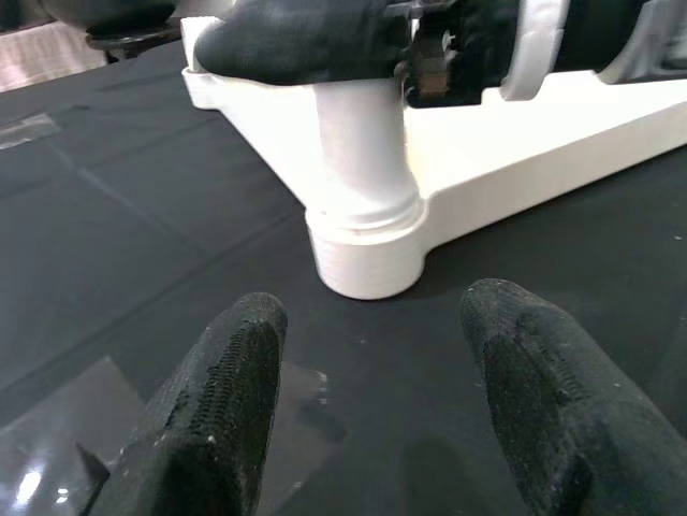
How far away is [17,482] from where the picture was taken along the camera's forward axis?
0.167 m

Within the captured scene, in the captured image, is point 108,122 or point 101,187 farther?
point 108,122

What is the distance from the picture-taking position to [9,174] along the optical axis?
36.7cm

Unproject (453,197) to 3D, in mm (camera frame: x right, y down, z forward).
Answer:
(55, -32, 225)

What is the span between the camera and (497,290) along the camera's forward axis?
3.56 inches

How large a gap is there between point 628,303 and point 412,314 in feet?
0.332

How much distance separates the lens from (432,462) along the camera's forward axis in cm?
15.8

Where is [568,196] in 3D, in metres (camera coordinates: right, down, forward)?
(0.140, -0.040, 0.275)

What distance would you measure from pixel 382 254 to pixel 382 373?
54 millimetres

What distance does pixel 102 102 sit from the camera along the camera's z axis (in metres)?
0.498

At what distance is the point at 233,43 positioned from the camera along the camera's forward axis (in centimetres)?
14.5

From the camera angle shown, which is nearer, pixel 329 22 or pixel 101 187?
pixel 329 22

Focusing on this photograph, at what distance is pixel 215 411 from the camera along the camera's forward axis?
0.065m

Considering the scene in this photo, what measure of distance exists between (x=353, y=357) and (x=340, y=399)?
0.021 meters

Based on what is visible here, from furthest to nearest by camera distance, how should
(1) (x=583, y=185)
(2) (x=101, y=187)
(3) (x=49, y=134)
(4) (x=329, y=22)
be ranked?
(3) (x=49, y=134)
(2) (x=101, y=187)
(1) (x=583, y=185)
(4) (x=329, y=22)

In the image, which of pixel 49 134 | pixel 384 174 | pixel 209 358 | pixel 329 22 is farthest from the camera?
pixel 49 134

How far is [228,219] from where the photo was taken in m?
0.289

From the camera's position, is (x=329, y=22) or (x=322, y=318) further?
(x=322, y=318)

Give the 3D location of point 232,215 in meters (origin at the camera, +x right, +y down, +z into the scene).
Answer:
(-0.077, -0.030, 0.292)

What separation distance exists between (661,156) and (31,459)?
0.399 metres

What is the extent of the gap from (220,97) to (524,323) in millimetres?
403

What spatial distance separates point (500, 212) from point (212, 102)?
1.031 ft

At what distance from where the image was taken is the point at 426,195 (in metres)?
0.219
